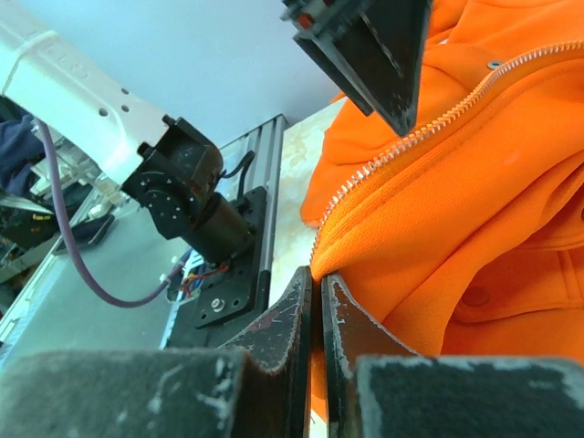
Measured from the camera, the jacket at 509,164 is 5 inches away.
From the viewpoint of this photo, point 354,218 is 5 inches away.
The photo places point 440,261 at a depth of 6 inches.
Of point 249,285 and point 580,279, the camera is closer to point 580,279.
